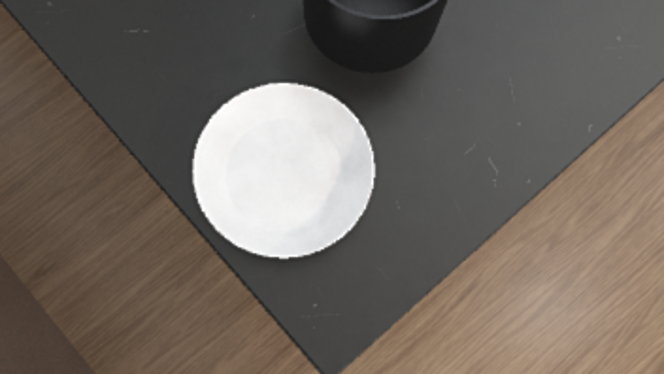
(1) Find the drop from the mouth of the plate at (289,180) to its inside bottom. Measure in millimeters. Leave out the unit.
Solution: 19
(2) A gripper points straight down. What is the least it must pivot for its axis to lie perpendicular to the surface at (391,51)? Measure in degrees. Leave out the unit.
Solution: 88
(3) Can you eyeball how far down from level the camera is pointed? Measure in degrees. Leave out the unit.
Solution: 74
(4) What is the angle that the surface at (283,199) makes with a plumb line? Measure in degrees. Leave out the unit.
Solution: 90
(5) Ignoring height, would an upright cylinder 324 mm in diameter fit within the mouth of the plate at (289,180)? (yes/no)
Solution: No.
